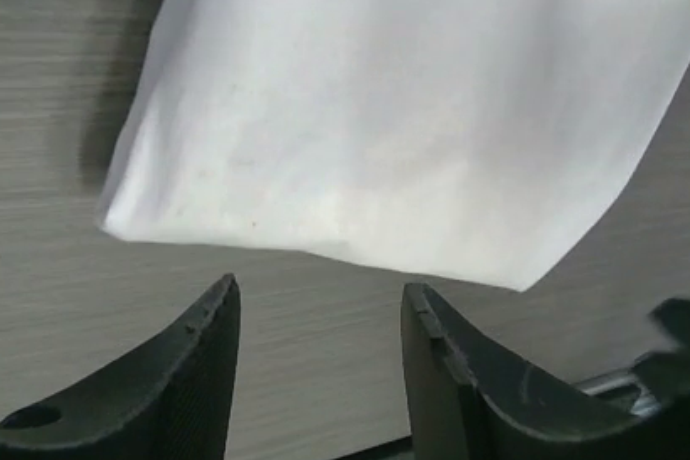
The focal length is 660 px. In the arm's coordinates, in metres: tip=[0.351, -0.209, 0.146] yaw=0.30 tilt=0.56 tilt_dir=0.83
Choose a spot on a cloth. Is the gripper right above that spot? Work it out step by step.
Cloth: pixel (441, 4)
Where the gripper would land: (179, 101)
Gap right in the picture: about 0.108 m
Gap up in the picture: about 0.017 m
Picture right, in the arm's axes = (cos(yaw), sin(yaw)) = (cos(0.30), sin(0.30)) = (0.955, 0.296)
Picture up, in the arm's axes = (-sin(yaw), cos(yaw)) = (-0.296, 0.955)
Move = gap right * picture right + gap up * picture up = 0.108 * (0.955, 0.296) + 0.017 * (-0.296, 0.955) = (0.098, 0.048) m
Goal = tip + move = (0.351, -0.209) + (0.098, 0.048) = (0.449, -0.161) m
Length of the move = sqrt(0.098^2 + 0.048^2) = 0.109 m
Lined up (within 0.02 m)? 0.109 >= 0.02, so no
